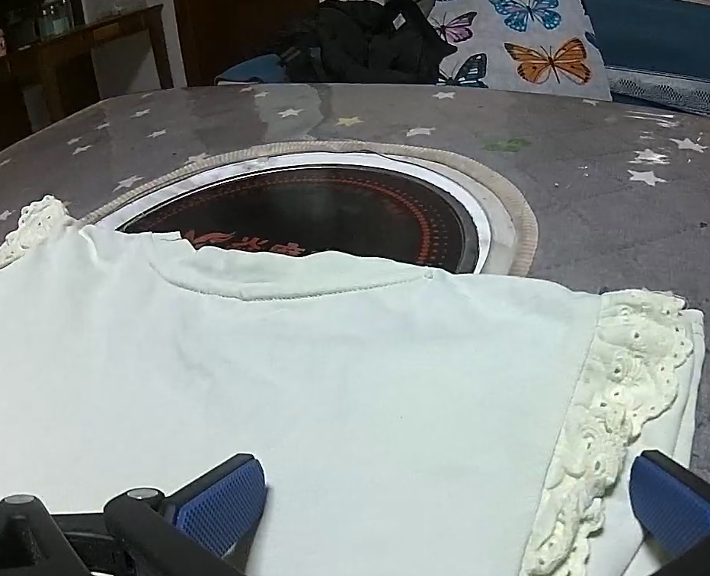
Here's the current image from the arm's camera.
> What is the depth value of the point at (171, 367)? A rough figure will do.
21 cm
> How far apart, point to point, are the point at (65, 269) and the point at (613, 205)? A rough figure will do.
31 cm
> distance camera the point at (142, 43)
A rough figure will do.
267 cm
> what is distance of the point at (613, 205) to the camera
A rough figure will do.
29 cm
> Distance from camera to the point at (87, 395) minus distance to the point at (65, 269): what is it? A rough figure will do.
-8 cm
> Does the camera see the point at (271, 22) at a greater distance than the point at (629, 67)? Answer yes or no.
yes
